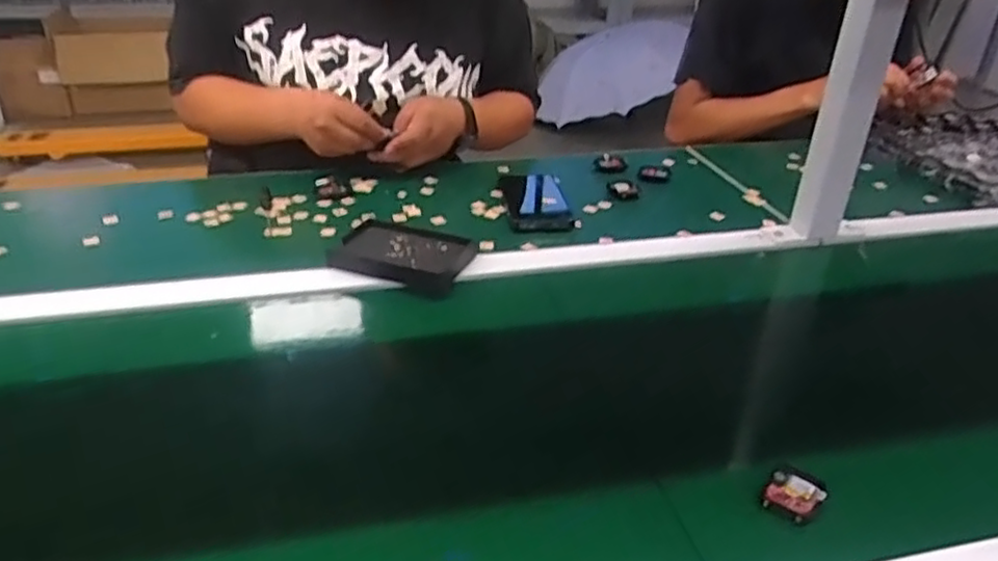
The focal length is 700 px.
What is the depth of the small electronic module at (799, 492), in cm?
49.4
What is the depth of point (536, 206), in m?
0.902
